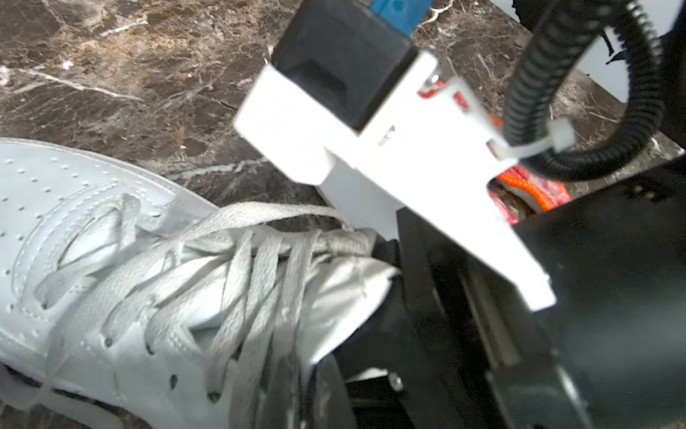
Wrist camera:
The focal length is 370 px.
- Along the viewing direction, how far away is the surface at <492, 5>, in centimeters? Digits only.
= 54.1
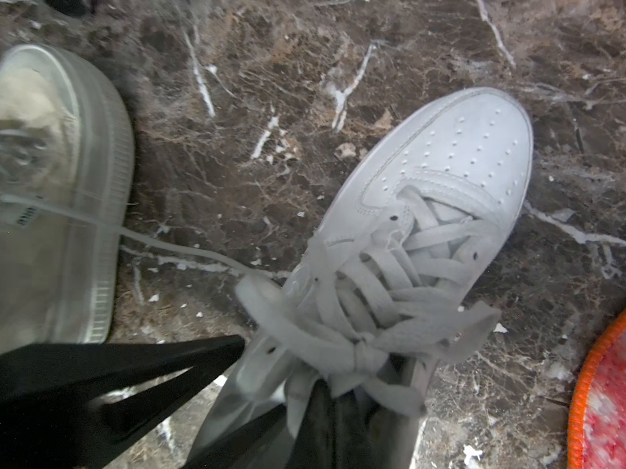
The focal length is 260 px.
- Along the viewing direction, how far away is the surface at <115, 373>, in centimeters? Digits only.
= 9.8
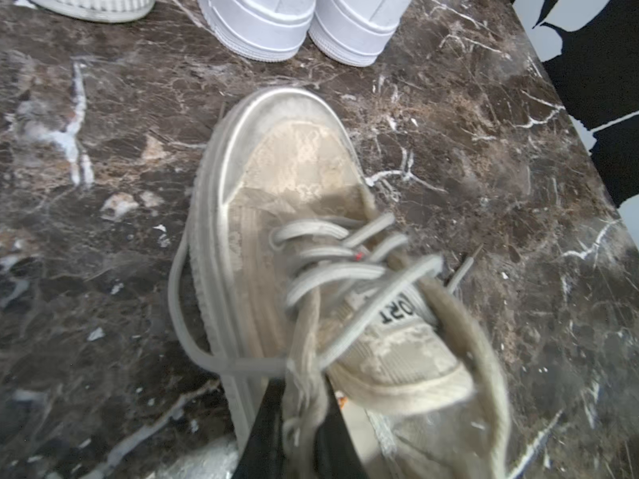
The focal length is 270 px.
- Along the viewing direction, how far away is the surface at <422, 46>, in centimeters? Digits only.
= 31.6
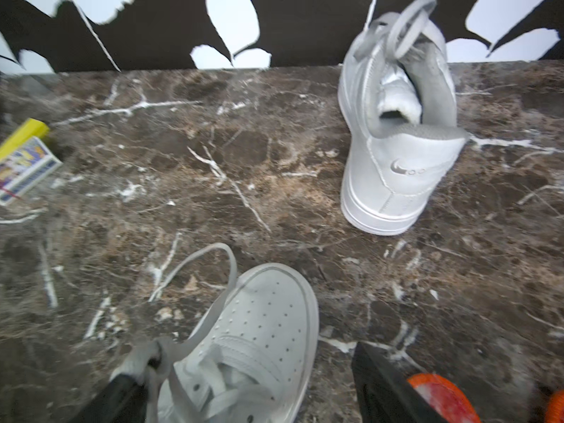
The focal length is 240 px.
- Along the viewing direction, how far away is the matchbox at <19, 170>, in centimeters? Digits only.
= 28.8
